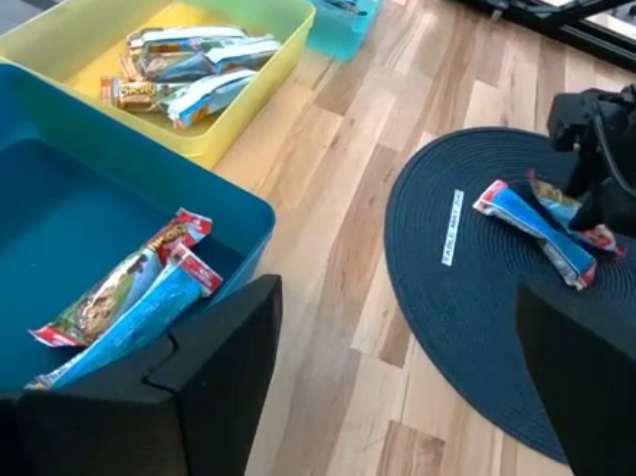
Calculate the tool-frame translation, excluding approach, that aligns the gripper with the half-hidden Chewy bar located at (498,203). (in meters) Right 0.122 metres, then down 0.087 metres
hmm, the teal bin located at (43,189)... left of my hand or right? Left
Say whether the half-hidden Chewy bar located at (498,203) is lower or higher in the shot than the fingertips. Higher
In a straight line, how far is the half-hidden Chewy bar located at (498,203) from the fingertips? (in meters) 0.380 metres
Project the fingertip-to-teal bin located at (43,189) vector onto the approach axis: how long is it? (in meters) 0.260 metres
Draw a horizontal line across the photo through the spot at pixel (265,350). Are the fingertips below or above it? Above
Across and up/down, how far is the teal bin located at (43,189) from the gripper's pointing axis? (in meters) Left 0.270 metres, then down 0.047 metres
